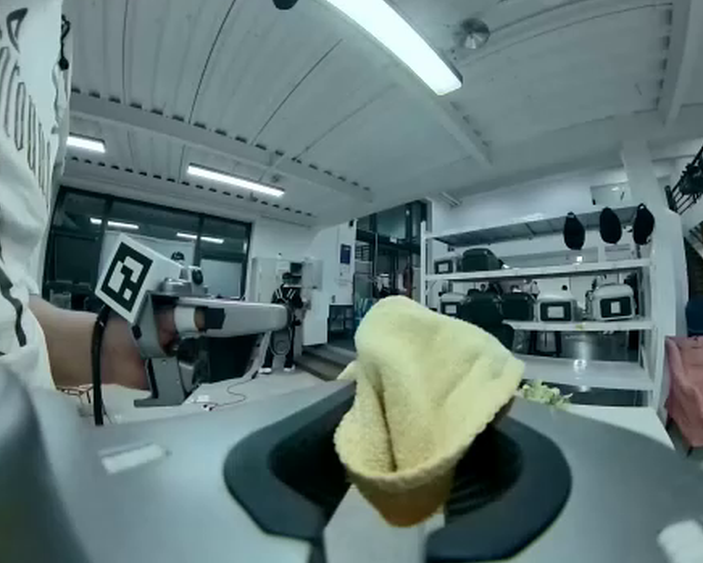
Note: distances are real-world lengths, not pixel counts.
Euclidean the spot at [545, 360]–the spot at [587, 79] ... 252.3cm
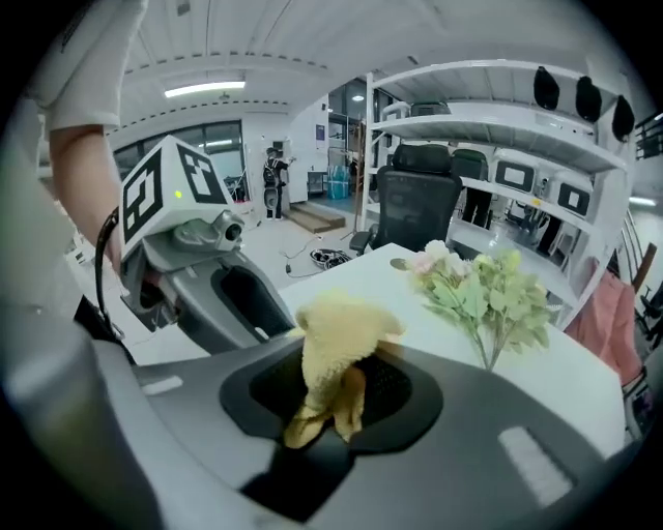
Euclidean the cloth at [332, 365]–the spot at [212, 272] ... 10.9cm
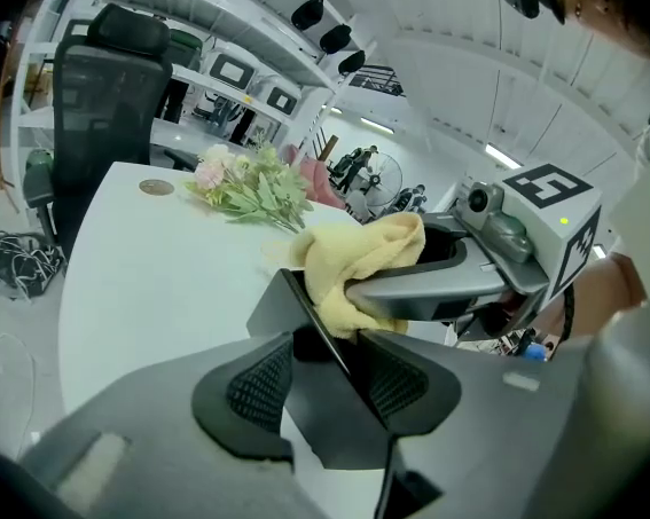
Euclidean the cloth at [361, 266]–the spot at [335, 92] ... 161.9cm
